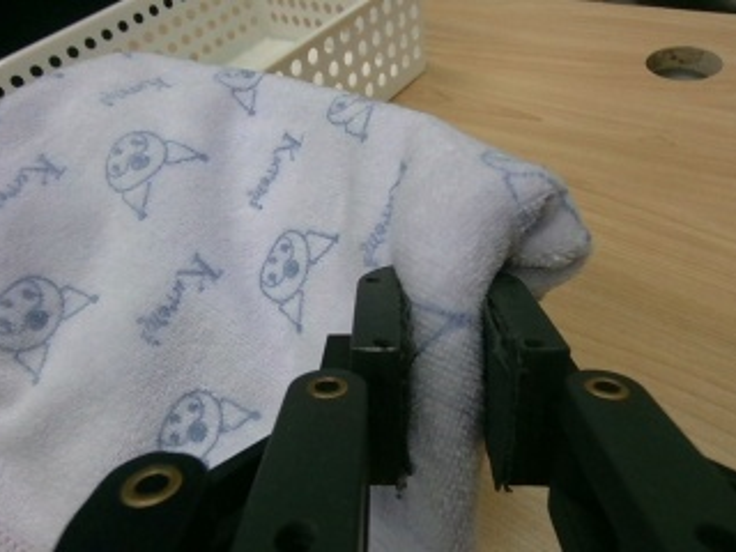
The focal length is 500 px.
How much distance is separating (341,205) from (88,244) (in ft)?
0.222

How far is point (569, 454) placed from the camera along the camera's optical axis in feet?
0.224

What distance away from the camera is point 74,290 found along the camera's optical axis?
0.125 m

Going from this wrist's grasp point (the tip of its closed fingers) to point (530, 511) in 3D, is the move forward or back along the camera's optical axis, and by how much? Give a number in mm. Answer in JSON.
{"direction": "forward", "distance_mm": 65}

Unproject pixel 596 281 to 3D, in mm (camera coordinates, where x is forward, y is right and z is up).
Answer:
(238, 112, -3)

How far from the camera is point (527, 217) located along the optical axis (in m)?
0.087

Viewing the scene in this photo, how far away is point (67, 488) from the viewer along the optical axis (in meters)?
0.106

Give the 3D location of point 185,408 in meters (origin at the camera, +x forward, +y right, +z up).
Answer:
(0.109, -0.039, -0.028)

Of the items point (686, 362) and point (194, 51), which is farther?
point (194, 51)

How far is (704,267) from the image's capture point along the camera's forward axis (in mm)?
231

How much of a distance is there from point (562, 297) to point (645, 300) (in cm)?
3.7

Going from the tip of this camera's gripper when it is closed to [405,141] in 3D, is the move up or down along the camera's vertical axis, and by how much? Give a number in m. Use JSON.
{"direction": "up", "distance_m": 0.034}

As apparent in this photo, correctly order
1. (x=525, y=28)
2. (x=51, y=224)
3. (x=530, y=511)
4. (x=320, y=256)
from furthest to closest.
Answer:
(x=525, y=28)
(x=530, y=511)
(x=51, y=224)
(x=320, y=256)

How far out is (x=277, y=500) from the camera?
4.9 cm

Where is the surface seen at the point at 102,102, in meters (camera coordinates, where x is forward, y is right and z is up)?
(0.150, -0.078, 0.051)

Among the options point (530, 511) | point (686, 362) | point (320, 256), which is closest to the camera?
point (320, 256)

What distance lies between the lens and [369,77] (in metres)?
0.348

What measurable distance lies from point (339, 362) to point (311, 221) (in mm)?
44

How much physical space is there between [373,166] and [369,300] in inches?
1.42

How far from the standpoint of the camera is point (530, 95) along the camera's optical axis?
355mm

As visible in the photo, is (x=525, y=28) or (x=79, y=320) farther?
(x=525, y=28)

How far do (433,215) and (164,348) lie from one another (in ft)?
0.230

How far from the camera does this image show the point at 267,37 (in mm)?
499

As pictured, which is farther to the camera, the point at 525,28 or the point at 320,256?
the point at 525,28

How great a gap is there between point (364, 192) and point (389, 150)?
10 millimetres

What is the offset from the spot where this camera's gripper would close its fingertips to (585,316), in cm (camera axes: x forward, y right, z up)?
(11.5, 8.7, -1.2)

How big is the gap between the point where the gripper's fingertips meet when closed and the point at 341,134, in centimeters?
4.5
